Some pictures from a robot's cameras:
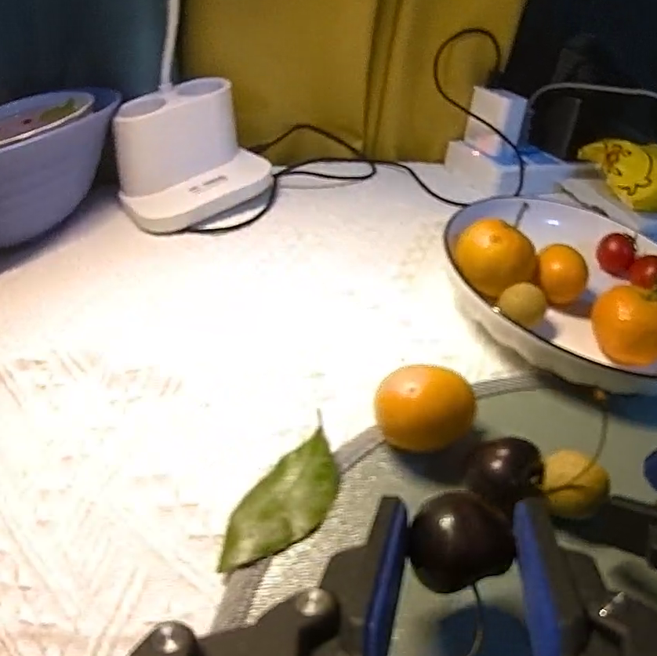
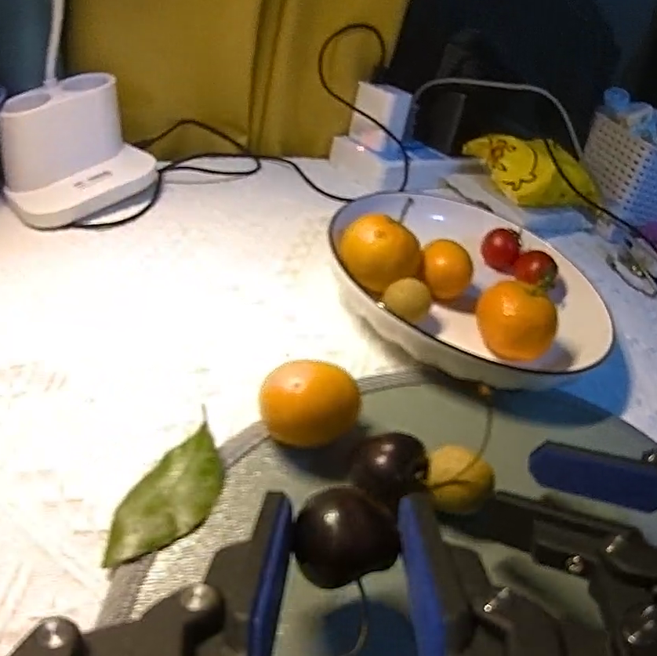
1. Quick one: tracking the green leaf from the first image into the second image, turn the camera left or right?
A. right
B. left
B.
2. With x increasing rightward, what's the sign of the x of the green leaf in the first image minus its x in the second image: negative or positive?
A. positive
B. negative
A.
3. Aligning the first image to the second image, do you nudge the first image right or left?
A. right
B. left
B.
